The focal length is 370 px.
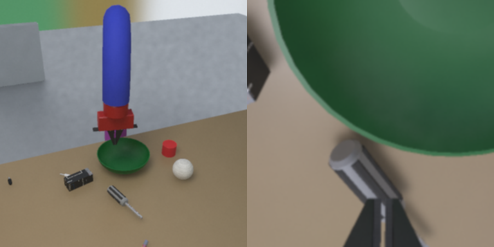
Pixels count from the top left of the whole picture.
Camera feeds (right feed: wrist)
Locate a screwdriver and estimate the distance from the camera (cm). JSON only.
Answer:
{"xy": [364, 176], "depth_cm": 24.8}

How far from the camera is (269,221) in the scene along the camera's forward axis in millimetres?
336

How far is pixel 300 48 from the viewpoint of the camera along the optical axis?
0.172 meters

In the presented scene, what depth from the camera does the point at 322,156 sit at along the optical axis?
275 mm

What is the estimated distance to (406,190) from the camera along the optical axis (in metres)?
0.295
